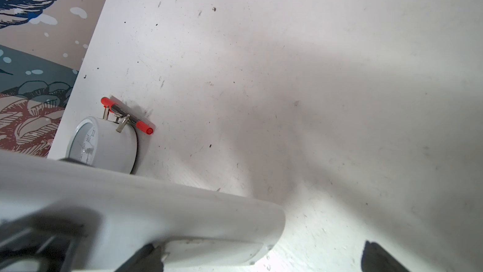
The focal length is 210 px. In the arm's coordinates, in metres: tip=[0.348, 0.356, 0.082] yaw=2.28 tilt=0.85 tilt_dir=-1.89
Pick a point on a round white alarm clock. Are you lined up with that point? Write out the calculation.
Round white alarm clock: pixel (104, 144)
Where the gripper would land if it went straight down: (308, 227)
Error right in the picture ~ -0.224 m
Error up in the picture ~ 0.074 m
Picture right, in the arm's axes = (cos(yaw), sin(yaw)) = (cos(2.28), sin(2.28)) = (-0.651, 0.759)
Picture up, in the arm's axes = (-sin(yaw), cos(yaw)) = (-0.759, -0.651)
Move = error right * picture right + error up * picture up = -0.224 * (-0.651, 0.759) + 0.074 * (-0.759, -0.651) = (0.090, -0.218) m
Goal = tip + move = (0.348, 0.356) + (0.090, -0.218) = (0.438, 0.138) m
Distance to move = sqrt(0.090**2 + (-0.218)**2) = 0.236 m
Lined up (within 0.02 m)? 0.236 >= 0.02, so no
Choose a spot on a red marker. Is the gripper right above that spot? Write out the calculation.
Red marker: pixel (144, 128)
Where the gripper would land if it went straight down: (308, 227)
Error right in the picture ~ -0.202 m
Error up in the picture ~ 0.096 m
Picture right, in the arm's axes = (cos(yaw), sin(yaw)) = (cos(2.28), sin(2.28)) = (-0.651, 0.759)
Picture up, in the arm's axes = (-sin(yaw), cos(yaw)) = (-0.759, -0.651)
Move = error right * picture right + error up * picture up = -0.202 * (-0.651, 0.759) + 0.096 * (-0.759, -0.651) = (0.059, -0.216) m
Goal = tip + move = (0.348, 0.356) + (0.059, -0.216) = (0.407, 0.140) m
Distance to move = sqrt(0.059**2 + (-0.216)**2) = 0.224 m
Lined up (within 0.02 m)? 0.224 >= 0.02, so no
